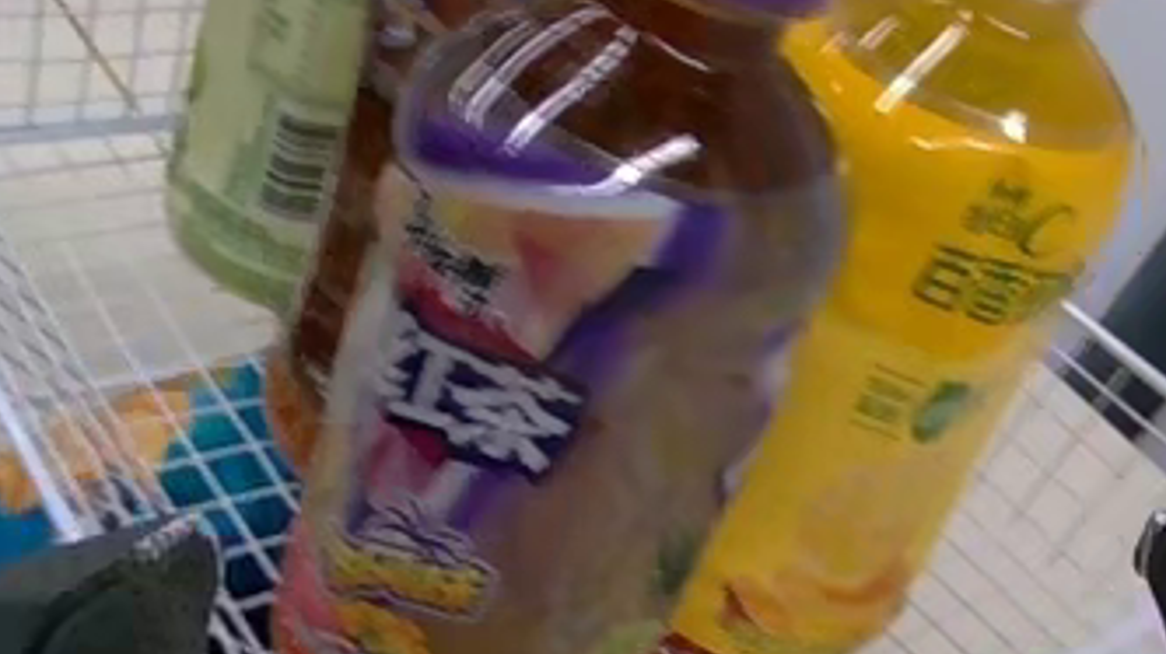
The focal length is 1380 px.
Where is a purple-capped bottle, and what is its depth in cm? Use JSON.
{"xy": [607, 197], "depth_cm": 16.1}
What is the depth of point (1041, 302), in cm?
20.9
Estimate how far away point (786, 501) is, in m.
0.234
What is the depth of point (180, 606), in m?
0.095
